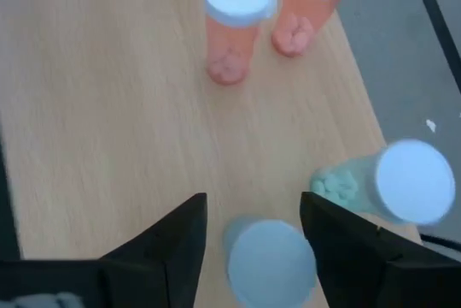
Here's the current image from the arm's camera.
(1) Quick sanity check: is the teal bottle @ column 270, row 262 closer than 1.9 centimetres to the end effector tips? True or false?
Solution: false
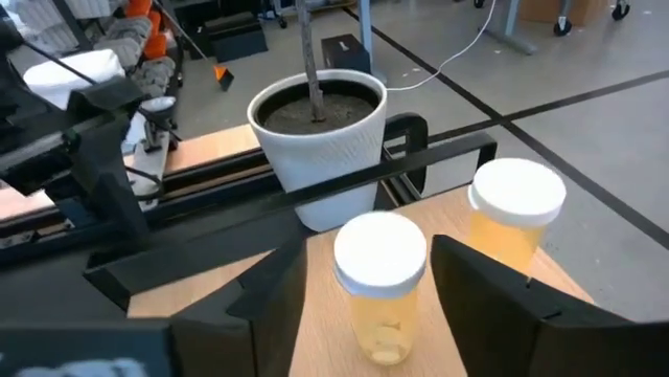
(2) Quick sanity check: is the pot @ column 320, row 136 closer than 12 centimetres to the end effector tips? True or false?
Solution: false
